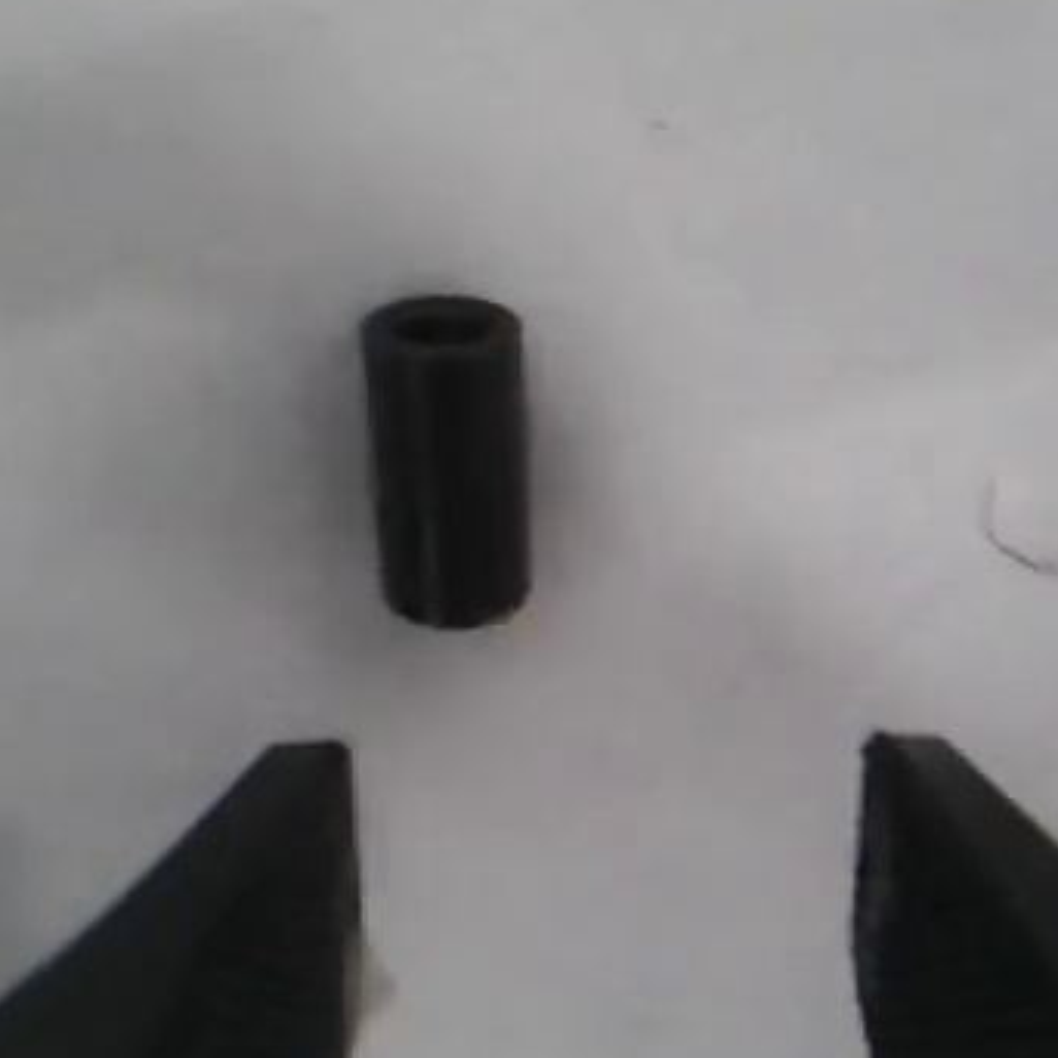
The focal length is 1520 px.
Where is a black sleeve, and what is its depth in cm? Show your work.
Location: (450, 459)
Endpoints: (437, 294), (464, 630)
Size in the image = sqrt((464 - 437)^2 + (630 - 294)^2) = 337 px
True size ≈ 4.0 cm
Distance from the camera = focal length * true size / size in the image = 1520 * 4.0 / 337 = 18.0 cm
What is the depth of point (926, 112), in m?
0.192
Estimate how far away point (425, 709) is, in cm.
20.7
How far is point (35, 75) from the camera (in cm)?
16.2
